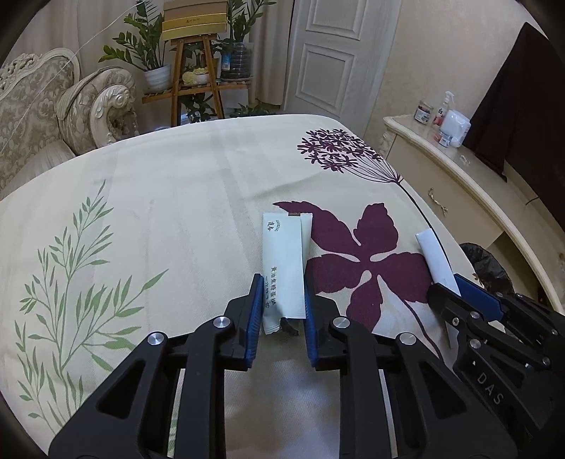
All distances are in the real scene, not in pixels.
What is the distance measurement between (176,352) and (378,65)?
5.207 ft

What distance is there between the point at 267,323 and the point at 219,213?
93 millimetres

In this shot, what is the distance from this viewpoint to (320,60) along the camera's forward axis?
51.54 inches

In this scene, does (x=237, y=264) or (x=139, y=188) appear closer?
(x=237, y=264)

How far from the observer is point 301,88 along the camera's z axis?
160.8cm

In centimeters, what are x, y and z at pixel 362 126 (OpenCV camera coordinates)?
(56.6, -72.9, 137.4)

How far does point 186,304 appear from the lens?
114 millimetres

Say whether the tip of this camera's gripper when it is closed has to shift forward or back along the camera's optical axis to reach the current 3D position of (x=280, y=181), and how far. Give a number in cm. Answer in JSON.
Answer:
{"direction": "forward", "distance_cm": 6.1}

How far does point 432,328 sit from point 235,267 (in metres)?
0.143

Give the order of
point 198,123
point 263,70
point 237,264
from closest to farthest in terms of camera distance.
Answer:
1. point 237,264
2. point 198,123
3. point 263,70

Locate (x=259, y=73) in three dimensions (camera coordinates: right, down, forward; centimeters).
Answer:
(-20.5, -134.9, 155.5)

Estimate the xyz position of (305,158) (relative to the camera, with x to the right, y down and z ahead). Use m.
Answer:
(0.024, -0.073, 0.219)

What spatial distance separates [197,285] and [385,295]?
0.122m

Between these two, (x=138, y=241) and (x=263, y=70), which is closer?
(x=138, y=241)

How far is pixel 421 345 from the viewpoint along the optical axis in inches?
2.33

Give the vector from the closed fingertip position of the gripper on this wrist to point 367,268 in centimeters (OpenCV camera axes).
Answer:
(6.0, -0.7, 1.3)

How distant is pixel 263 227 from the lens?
143 millimetres

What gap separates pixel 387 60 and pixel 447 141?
0.770 meters

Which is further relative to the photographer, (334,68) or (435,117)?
(334,68)

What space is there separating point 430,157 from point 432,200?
17.8 cm

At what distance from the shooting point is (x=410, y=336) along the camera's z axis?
0.214 ft

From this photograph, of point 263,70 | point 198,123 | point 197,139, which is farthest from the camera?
point 263,70

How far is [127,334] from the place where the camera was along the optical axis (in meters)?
0.094

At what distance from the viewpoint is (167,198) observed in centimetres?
16.7

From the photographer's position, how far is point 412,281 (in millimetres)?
137

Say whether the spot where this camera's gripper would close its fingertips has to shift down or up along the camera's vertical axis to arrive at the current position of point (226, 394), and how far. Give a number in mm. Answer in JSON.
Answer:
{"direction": "down", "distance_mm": 50}

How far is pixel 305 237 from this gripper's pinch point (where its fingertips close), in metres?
0.034
